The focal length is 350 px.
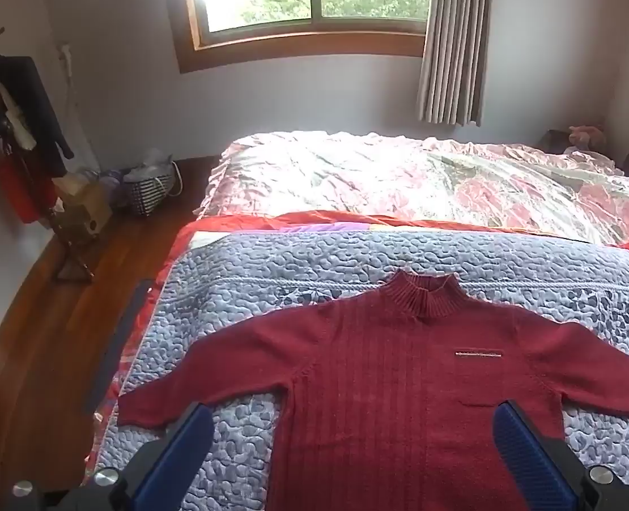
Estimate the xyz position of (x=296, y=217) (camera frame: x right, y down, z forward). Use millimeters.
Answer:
(-59, -124, 1139)

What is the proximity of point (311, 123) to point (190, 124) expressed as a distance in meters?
0.829

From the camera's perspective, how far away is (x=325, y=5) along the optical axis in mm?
1616

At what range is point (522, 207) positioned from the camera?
113.5 cm

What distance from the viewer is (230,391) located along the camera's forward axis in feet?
1.769

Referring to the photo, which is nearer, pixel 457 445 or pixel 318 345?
pixel 457 445

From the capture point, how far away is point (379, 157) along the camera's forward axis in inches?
55.06

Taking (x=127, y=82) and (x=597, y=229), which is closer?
(x=597, y=229)

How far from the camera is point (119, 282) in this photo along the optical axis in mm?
1763

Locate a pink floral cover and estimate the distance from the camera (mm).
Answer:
(409, 178), 1298 mm

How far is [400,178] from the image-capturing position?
1.304m

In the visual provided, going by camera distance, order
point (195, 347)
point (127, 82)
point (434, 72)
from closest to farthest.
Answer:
point (195, 347), point (434, 72), point (127, 82)

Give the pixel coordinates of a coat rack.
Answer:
[6,134]

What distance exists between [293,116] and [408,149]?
92.6 cm

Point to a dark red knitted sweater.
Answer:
(398, 428)

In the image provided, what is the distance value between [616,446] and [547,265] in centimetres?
40.4

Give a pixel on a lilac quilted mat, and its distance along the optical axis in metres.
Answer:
(251, 286), 0.712 metres

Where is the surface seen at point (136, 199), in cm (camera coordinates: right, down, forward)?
(-121.6, -41.1, 214.7)

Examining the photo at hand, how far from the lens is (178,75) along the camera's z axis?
1.890 metres

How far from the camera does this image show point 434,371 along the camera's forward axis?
543 millimetres

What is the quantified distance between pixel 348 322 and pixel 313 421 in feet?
0.667
